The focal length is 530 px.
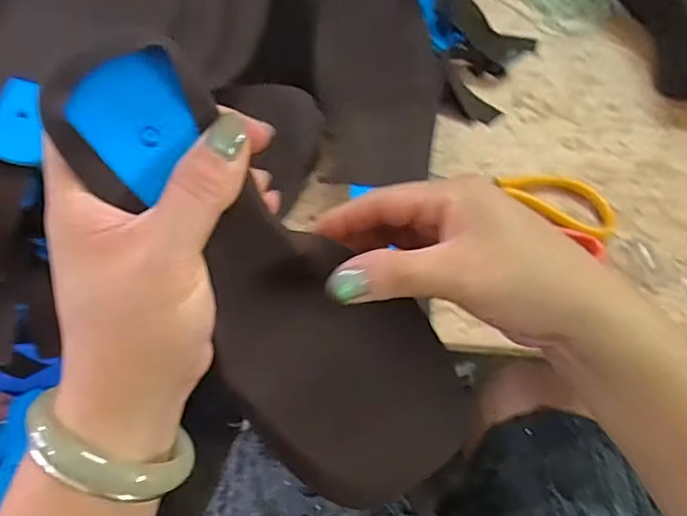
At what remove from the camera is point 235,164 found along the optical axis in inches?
7.89

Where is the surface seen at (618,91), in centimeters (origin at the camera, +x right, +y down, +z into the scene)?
(28.7, -17.4, 57.3)

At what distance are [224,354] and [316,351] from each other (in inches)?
1.85

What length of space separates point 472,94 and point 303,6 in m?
0.198

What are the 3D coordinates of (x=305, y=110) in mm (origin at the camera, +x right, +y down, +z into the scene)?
(-36, -137, 499)

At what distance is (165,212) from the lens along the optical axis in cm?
19.0

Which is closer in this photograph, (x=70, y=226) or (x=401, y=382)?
(x=70, y=226)

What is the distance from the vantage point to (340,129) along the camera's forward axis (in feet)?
1.621

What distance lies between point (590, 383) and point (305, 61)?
14.65 inches

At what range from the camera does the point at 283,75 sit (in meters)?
0.501

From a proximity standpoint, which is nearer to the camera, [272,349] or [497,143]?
[272,349]

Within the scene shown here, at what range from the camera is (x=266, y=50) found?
0.497 meters

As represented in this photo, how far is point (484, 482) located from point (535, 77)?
419 mm

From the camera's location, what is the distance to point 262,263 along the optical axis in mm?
239

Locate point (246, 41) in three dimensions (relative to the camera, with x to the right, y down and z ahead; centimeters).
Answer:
(-9.0, -19.9, 49.4)

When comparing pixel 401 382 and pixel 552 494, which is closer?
pixel 401 382

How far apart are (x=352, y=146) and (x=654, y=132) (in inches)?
12.05

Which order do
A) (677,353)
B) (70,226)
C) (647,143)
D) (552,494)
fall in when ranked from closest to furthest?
(70,226) < (677,353) < (552,494) < (647,143)

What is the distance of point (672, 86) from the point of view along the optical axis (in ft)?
1.850

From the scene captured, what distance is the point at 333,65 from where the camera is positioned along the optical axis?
1.634 feet

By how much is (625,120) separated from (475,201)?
0.402m

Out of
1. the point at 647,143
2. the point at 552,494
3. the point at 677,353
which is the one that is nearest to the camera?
the point at 677,353

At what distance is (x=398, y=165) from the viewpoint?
46.9cm
